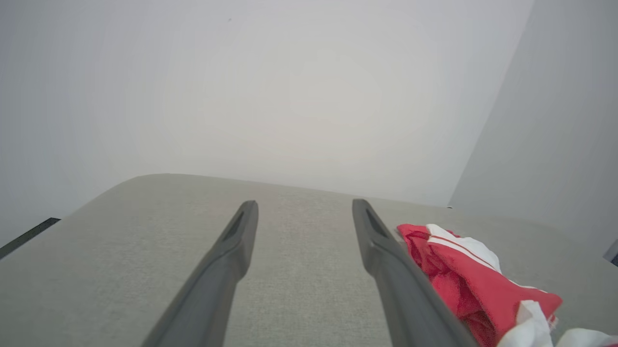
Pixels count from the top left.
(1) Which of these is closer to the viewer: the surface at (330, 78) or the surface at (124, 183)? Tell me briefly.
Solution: The closer one is the surface at (124, 183).
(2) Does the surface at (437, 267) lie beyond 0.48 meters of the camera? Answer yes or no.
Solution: no
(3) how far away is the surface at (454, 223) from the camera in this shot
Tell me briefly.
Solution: 0.469 meters.
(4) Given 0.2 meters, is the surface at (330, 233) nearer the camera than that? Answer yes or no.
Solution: no
